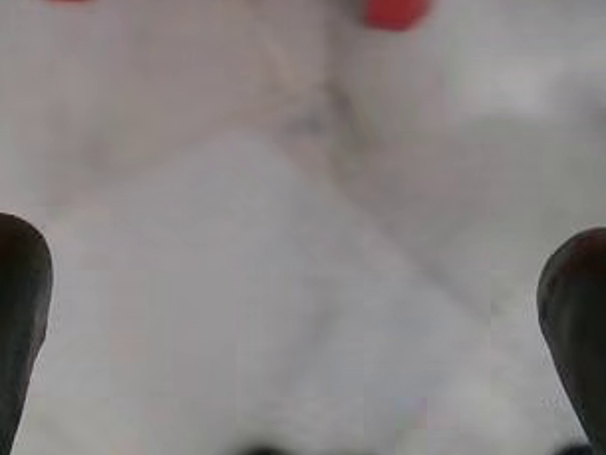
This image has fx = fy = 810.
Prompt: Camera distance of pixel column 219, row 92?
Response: About 0.66 metres.

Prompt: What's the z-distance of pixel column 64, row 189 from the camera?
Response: About 0.63 metres.

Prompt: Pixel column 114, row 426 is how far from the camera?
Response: About 0.60 metres.

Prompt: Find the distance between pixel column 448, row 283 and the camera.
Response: About 0.66 metres.

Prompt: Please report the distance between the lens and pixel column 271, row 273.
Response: About 0.64 metres.

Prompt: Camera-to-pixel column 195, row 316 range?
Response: About 0.62 metres.

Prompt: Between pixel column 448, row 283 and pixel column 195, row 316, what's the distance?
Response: About 0.20 metres.

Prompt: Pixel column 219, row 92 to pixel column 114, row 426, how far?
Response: About 0.28 metres.

